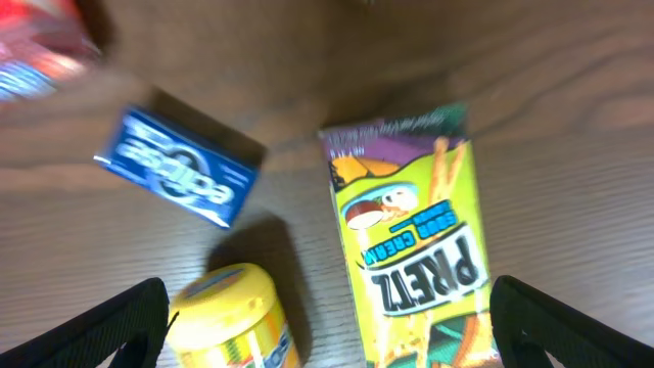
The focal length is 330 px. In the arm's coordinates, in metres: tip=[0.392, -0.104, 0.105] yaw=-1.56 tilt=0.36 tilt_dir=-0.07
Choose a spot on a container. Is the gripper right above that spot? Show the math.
Container: pixel (228, 332)
Spot straight below the gripper: (319, 226)
Error right in the image ≈ -0.043 m
Error up in the image ≈ -0.042 m
Image right, in the arm's axes = (cos(yaw), sin(yaw)) = (cos(-1.56), sin(-1.56)) = (0.011, -1.000)
Image up, in the arm's axes = (-sin(yaw), cos(yaw)) = (1.000, 0.011)
Move = error right * image right + error up * image up = -0.043 * (0.011, -1.000) + (-0.042) * (1.000, 0.011) = (-0.042, 0.043) m
Goal = tip + move = (0.392, -0.104) + (-0.042, 0.043) = (0.350, -0.061) m
Distance to move = sqrt((-0.042)^2 + 0.043^2) = 0.060 m
Lined up (within 0.02 m)? 0.060 >= 0.02, so no
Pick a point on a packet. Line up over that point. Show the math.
Packet: pixel (401, 158)
Spot straight below the gripper: (319, 226)
Error right in the image ≈ 0.041 m
Error up in the image ≈ 0.042 m
Image right, in the arm's axes = (cos(yaw), sin(yaw)) = (cos(-1.56), sin(-1.56)) = (0.011, -1.000)
Image up, in the arm's axes = (-sin(yaw), cos(yaw)) = (1.000, 0.011)
Move = error right * image right + error up * image up = 0.041 * (0.011, -1.000) + 0.042 * (1.000, 0.011) = (0.042, -0.041) m
Goal = tip + move = (0.392, -0.104) + (0.042, -0.041) = (0.434, -0.145) m
Distance to move = sqrt(0.042^2 + (-0.041)^2) = 0.059 m
Already lined up (within 0.02 m)? 0.059 >= 0.02, so no
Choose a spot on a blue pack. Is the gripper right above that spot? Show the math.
Blue pack: pixel (157, 154)
Spot straight below the gripper: (319, 226)
Error right in the image ≈ -0.087 m
Error up in the image ≈ 0.043 m
Image right, in the arm's axes = (cos(yaw), sin(yaw)) = (cos(-1.56), sin(-1.56)) = (0.011, -1.000)
Image up, in the arm's axes = (-sin(yaw), cos(yaw)) = (1.000, 0.011)
Move = error right * image right + error up * image up = -0.087 * (0.011, -1.000) + 0.043 * (1.000, 0.011) = (0.042, 0.087) m
Goal = tip + move = (0.392, -0.104) + (0.042, 0.087) = (0.434, -0.017) m
Distance to move = sqrt(0.042^2 + 0.087^2) = 0.097 m
Lined up (within 0.02 m)? 0.097 >= 0.02, so no
